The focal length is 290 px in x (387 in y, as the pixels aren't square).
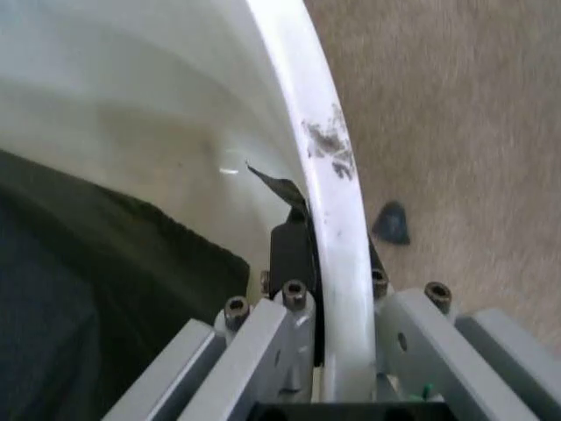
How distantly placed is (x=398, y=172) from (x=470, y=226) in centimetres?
10.0

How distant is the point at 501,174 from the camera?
13.60 inches

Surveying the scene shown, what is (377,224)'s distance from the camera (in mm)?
374

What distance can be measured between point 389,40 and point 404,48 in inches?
0.81

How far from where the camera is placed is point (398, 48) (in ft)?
1.214

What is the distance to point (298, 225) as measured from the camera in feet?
0.386

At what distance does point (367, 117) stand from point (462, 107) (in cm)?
11.4

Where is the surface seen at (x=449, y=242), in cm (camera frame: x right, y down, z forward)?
(21.7, 2.8, 35.9)

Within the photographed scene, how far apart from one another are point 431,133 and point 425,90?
0.042 meters

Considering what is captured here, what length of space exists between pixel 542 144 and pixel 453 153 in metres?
0.095

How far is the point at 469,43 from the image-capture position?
0.352 metres

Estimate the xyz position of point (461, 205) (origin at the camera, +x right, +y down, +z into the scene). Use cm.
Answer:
(23.0, -0.7, 35.6)

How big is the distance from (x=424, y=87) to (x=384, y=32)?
7.6cm

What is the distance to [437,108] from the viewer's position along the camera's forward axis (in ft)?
1.183

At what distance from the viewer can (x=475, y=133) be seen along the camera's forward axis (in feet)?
1.152

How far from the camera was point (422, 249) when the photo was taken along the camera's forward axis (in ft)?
1.201

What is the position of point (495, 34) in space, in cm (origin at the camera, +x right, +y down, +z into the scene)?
(26.5, -16.3, 34.5)

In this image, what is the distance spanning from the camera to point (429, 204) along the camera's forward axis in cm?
36.4
